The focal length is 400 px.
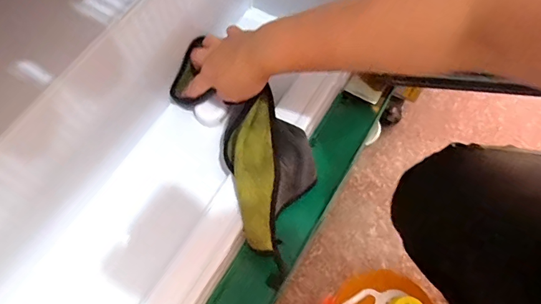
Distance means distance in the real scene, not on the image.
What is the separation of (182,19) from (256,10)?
0.517 feet

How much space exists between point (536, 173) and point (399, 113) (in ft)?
1.533

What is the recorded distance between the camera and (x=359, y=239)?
705mm

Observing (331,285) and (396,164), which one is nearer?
(331,285)

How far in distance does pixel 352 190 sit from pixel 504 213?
1.281 feet

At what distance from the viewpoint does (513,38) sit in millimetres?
255

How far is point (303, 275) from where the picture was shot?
0.679 metres

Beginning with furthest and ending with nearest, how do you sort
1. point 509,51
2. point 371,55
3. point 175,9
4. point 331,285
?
point 331,285
point 175,9
point 371,55
point 509,51

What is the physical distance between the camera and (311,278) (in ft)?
2.226

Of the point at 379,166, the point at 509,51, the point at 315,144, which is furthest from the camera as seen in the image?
the point at 379,166

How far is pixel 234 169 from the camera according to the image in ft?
1.484

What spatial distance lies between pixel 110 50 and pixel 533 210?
1.325 feet

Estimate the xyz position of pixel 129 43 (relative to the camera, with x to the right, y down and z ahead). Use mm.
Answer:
(-138, -107, 397)

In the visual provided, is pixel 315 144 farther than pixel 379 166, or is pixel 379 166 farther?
pixel 379 166

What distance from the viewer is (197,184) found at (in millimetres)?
486

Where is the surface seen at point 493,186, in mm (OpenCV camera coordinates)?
(201, 31, 361)

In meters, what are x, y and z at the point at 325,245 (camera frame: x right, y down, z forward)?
(0.095, 0.162, 0.696)

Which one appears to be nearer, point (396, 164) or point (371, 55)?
point (371, 55)

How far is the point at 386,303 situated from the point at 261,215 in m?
0.154

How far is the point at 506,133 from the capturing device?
2.622 feet

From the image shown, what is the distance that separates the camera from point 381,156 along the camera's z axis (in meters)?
0.772

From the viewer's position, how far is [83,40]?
35.8cm

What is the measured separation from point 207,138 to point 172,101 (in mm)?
65
